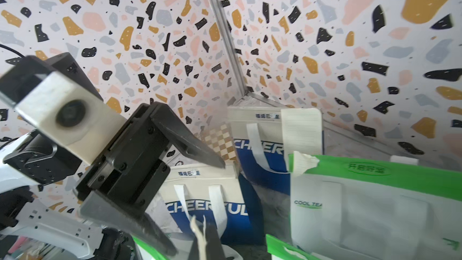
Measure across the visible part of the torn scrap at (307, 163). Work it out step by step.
Physical size ≈ 3.5 cm
Edge pixels: (293, 163), (317, 164)
Apparent size = √((317 - 293)² + (164 - 163)²) = 24 px
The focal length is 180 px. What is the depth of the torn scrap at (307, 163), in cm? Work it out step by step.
Distance from the camera = focal length · physical size / apparent size = 180 · 3.5 / 24 = 26.2 cm
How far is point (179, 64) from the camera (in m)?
0.749
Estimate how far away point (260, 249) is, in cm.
44.7
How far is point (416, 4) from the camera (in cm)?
31.7
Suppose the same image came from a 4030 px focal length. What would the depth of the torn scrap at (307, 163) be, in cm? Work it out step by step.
Distance from the camera = focal length · physical size / apparent size = 4030 · 3.5 / 24 = 587.7 cm
